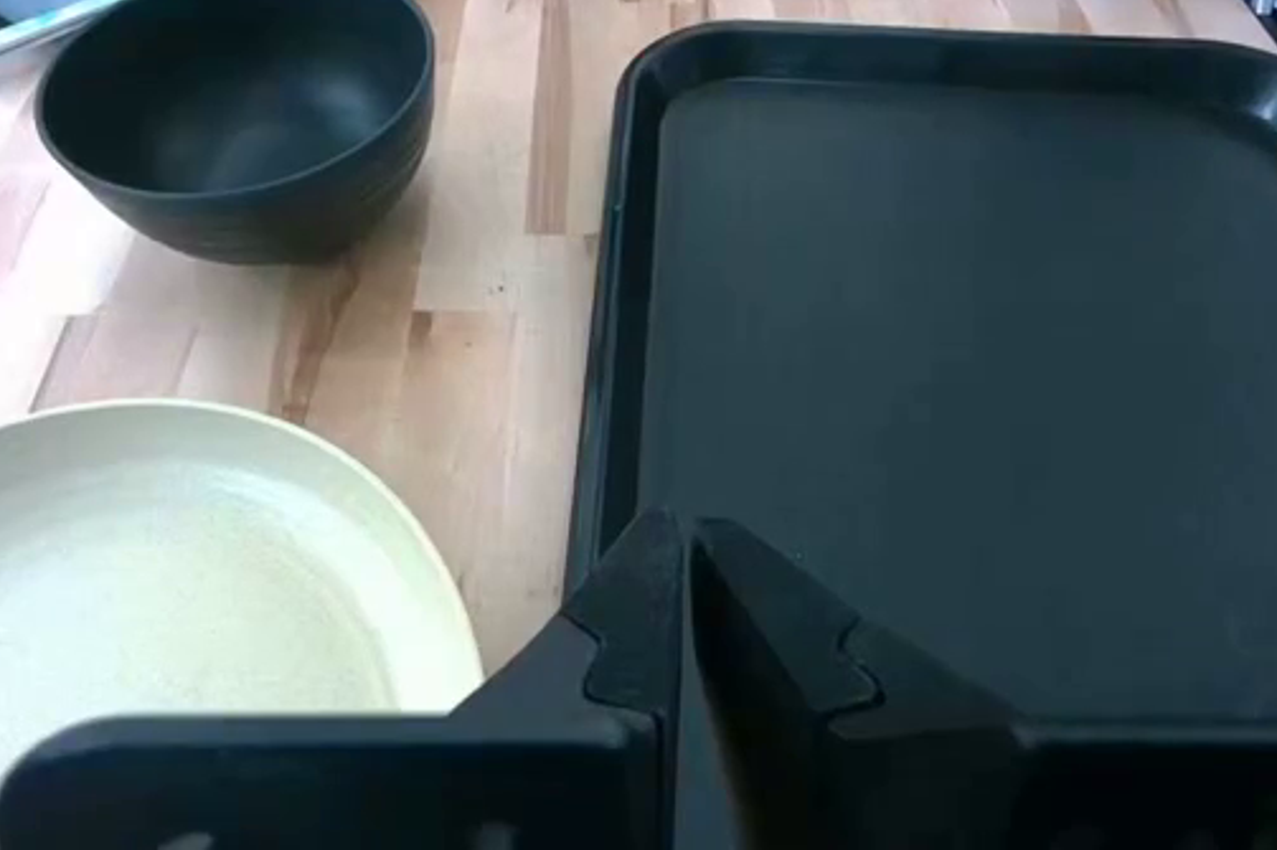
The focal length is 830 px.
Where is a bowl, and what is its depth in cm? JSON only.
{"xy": [234, 105], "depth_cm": 39.1}
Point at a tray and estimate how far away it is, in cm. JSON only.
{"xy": [1006, 305], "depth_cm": 35.5}
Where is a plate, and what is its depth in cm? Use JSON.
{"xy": [138, 556], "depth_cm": 28.1}
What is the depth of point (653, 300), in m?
0.36
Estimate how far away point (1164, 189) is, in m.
0.39
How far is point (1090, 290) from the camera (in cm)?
35.9
